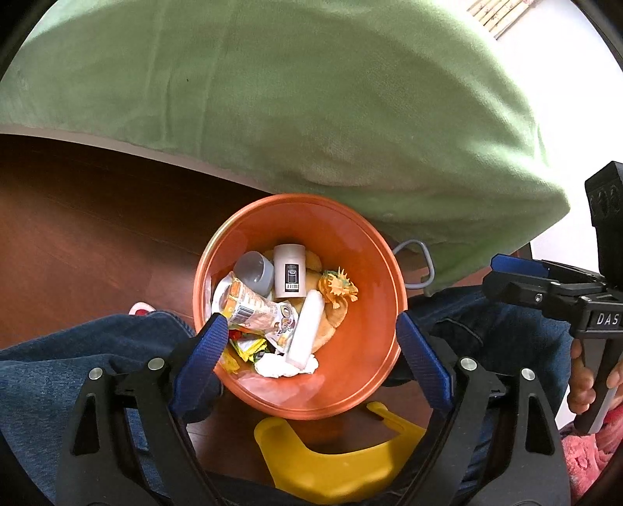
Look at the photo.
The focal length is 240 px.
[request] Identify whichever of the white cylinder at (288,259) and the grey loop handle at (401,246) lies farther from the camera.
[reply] Looks like the white cylinder.
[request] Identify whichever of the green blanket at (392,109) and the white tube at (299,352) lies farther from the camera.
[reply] Looks like the white tube.
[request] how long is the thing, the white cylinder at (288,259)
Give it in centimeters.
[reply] It's 7.6 cm long.
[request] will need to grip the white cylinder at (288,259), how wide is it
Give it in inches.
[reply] Just about 1.7 in.
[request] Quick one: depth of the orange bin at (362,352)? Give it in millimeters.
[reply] 306 mm or so.
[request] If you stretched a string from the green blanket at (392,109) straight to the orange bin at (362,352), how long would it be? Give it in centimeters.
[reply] It's about 29.0 cm.
